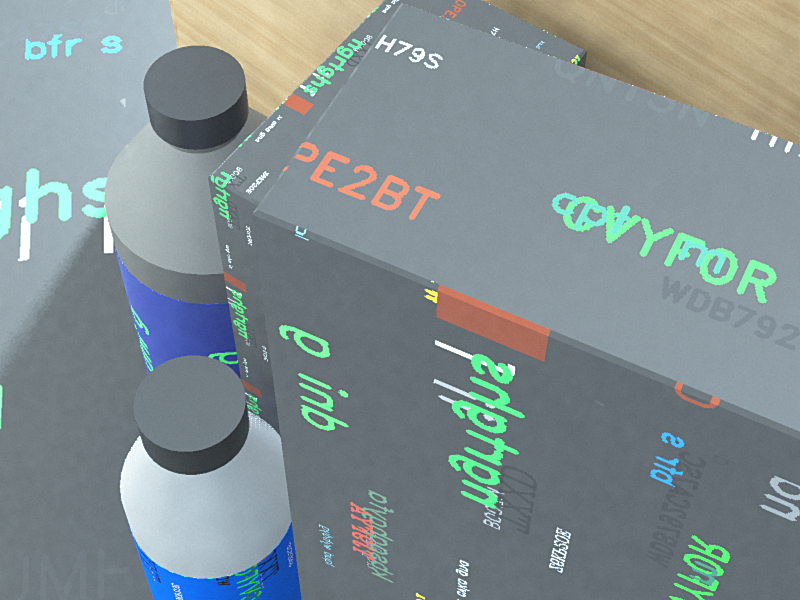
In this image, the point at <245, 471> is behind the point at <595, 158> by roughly 16 cm.
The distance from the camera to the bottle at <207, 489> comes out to 41 cm.
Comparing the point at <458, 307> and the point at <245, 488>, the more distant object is the point at <245, 488>.
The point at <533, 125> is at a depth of 26 cm.
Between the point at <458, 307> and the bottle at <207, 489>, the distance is 19 cm.
